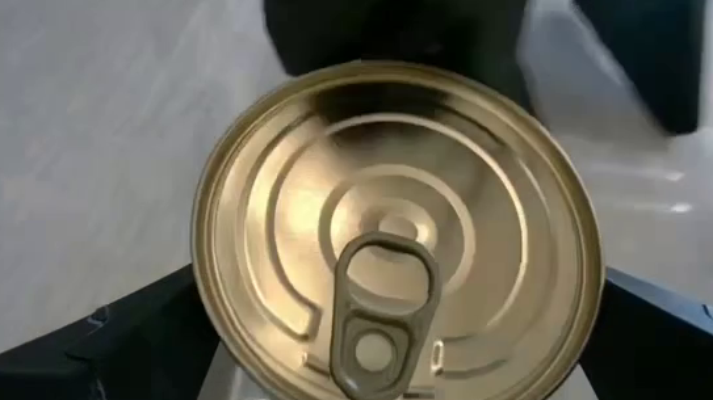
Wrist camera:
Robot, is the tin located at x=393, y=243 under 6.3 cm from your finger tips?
Yes.
